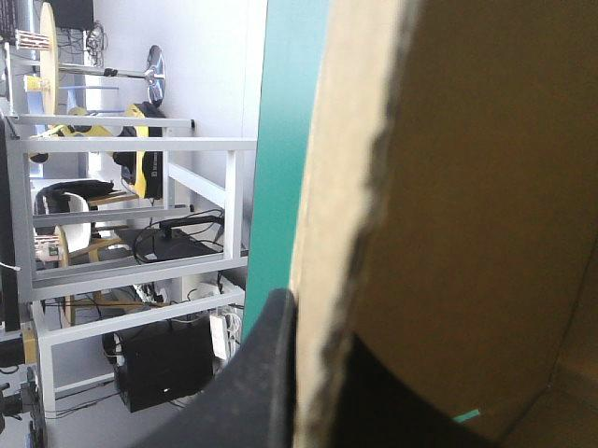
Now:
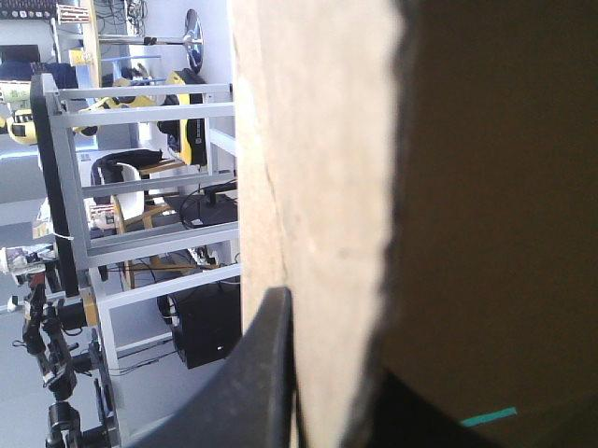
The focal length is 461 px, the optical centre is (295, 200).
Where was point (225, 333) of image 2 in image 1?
[173, 374]
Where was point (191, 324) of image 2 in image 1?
[137, 364]
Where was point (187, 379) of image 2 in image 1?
[128, 423]
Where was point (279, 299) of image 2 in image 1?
on the gripper
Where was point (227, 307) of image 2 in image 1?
[176, 346]
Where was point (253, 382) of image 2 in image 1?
on the gripper
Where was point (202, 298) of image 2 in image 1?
[150, 336]
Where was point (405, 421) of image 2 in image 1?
on the gripper
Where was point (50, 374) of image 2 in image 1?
out of view
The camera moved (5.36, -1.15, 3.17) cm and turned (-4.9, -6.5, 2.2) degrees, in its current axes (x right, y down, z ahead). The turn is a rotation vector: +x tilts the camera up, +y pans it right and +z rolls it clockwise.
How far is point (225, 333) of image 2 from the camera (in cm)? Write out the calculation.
In image 1: (173, 374)
Lens distortion: small
With the camera's turn undone = (173, 374) rotated by (4.9, 6.5, -2.2) degrees = (236, 330)
Disparity in x = 236 - 225 = 11 px
Pixels from centre = 236 - 295 = -59 px
Depth = (focal length * move right - pixels from centre * move ahead) / disparity = (461 * 5.36 - (-59) * 3.17) / 11 = (2470.96 - (-187.03)) / 11 = 2657.99 / 11 = 241.6 cm
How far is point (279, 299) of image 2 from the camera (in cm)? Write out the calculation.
In image 1: it moves with the camera, so can't triangulate
Depth ≈ 10.8 cm
